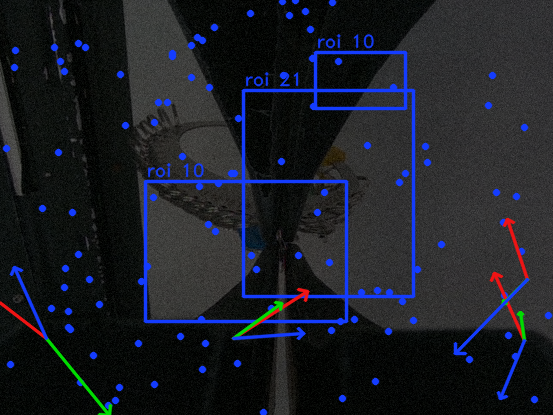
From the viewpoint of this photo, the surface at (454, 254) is 47 cm away.
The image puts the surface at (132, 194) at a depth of 35 cm.
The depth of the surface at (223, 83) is 8 cm.
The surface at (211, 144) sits 34 cm from the camera.
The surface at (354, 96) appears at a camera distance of 9 cm.
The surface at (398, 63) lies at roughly 35 cm from the camera.
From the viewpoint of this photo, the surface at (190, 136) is 34 cm away.
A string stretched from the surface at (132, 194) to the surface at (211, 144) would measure 9 cm.
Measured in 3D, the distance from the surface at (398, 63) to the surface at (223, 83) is 31 cm.
